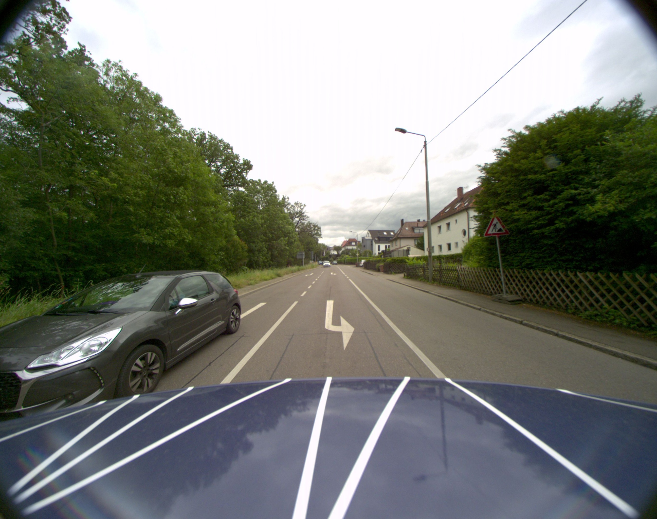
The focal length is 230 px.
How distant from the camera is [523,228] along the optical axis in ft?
20.6

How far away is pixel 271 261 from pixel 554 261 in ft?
108

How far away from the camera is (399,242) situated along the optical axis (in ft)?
179

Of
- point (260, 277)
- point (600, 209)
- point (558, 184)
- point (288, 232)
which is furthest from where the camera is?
point (288, 232)

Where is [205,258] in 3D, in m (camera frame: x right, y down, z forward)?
(-10.17, -0.26, 18.82)

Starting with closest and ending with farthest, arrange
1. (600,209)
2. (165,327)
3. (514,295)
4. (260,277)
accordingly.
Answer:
(165,327), (600,209), (514,295), (260,277)

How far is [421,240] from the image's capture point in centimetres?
4382

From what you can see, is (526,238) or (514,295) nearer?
(526,238)

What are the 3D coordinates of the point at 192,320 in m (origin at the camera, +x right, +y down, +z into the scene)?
(-2.25, 0.95, 3.77)

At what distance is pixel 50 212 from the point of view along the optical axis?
10.5 m

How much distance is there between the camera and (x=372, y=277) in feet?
73.1

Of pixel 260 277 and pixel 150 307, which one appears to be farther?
pixel 260 277

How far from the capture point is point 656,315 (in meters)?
4.14

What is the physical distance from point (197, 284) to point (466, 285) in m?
11.0

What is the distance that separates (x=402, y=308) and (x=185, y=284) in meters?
6.35

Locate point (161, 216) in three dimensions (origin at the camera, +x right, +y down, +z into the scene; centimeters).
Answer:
(-993, -267, 1358)

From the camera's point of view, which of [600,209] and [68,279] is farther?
[68,279]

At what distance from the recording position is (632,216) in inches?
177

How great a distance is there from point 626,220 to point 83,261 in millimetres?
20105

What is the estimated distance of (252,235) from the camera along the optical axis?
31.2 metres

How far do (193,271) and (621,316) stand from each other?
70.8 feet

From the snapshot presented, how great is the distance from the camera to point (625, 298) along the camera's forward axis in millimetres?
4561

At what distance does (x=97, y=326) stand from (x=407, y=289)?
12.2m
